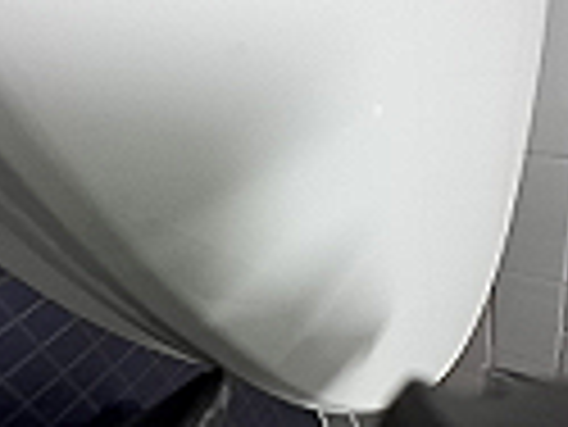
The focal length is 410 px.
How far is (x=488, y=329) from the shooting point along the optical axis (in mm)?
572

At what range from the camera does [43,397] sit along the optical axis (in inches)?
20.49

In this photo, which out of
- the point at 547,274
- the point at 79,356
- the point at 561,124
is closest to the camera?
the point at 561,124

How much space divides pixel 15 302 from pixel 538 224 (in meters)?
0.614

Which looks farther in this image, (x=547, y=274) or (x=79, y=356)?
(x=79, y=356)

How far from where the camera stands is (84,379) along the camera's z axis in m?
0.561

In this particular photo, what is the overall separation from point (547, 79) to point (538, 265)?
0.215 m

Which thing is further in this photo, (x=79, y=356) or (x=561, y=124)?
(x=79, y=356)

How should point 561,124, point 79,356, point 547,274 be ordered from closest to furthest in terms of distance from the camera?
1. point 561,124
2. point 547,274
3. point 79,356

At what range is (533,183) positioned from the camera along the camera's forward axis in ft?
1.407

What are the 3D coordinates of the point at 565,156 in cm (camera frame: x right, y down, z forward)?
(27.3, -5.5, 40.0)

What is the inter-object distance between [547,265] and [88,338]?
59.4 cm

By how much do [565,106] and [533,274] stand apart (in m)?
0.203

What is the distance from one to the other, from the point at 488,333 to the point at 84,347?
1.868ft

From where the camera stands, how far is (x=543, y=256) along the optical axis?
0.464m

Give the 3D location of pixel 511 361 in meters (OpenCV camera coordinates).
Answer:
(0.322, 0.210, 0.575)

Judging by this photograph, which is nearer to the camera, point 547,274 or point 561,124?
point 561,124

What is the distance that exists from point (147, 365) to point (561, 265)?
0.589 metres

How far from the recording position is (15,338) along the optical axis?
0.489 meters

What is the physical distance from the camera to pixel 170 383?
67.9 cm

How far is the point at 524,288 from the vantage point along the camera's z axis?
1.642 ft

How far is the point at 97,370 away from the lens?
22.68 inches

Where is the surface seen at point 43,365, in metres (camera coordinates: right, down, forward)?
(-0.314, 0.198, 0.517)
